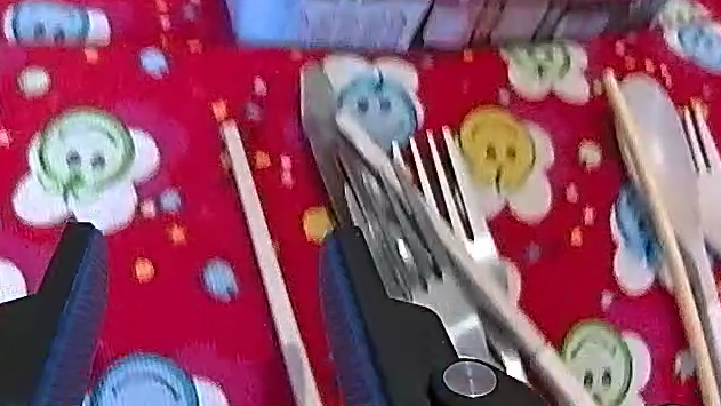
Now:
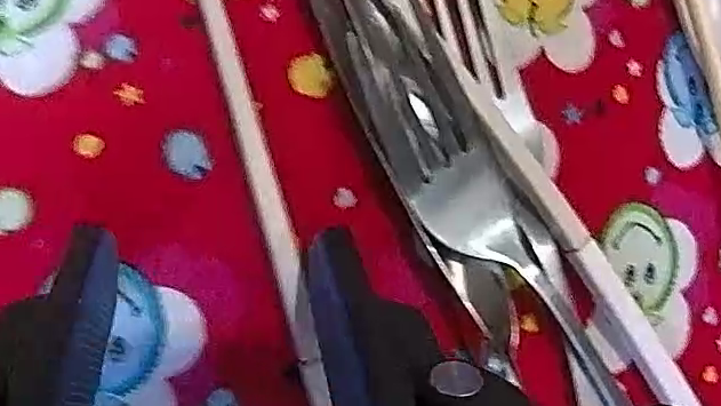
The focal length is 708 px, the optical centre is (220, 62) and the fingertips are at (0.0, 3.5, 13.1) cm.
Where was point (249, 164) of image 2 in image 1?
[268, 289]
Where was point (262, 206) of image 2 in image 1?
[278, 321]
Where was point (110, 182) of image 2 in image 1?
[159, 298]
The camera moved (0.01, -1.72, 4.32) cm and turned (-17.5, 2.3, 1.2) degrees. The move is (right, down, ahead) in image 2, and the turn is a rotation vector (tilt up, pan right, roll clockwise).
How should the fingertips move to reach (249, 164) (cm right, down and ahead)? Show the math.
In image 1: (268, 289)
Lens distortion: too large to triangulate
Depth by eye ~ 13.6 cm
Right of the camera = (x - centre x) * depth / focal length = (249 - 220) * 13.6 / 708 = 0.6 cm
Down from the camera = (y - centre y) * depth / focal length = (164 - 62) * 13.6 / 708 = 2.0 cm
From the fingertips = (right, down, depth) - fingertips = (0.6, 2.0, 13.6) - (0.0, 3.5, 13.1) = (0.6, -1.5, 0.5) cm
Between the fingers? maybe
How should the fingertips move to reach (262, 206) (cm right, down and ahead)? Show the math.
In image 1: (278, 321)
Lens distortion: too large to triangulate
Depth by eye ~ 13.3 cm
Right of the camera = (x - centre x) * depth / focal length = (262 - 220) * 13.3 / 708 = 0.8 cm
Down from the camera = (y - centre y) * depth / focal length = (206 - 62) * 13.3 / 708 = 2.7 cm
From the fingertips = (right, down, depth) - fingertips = (0.8, 2.7, 13.3) - (0.0, 3.5, 13.1) = (0.8, -0.8, 0.2) cm
Between the fingers? yes
